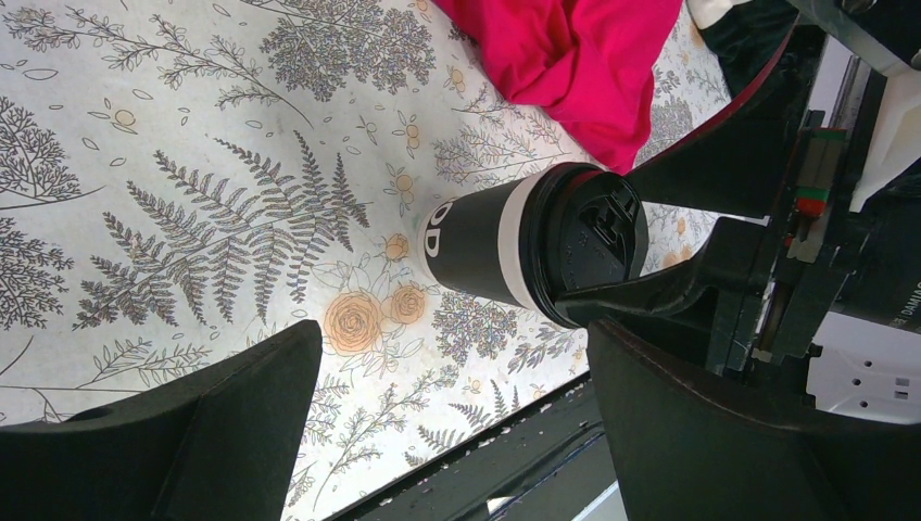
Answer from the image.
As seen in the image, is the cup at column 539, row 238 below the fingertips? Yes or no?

No.

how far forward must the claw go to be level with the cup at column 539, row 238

Roughly 7.5 cm.

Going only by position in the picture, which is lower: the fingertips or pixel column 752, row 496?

Pixel column 752, row 496.

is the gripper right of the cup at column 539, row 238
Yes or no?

no

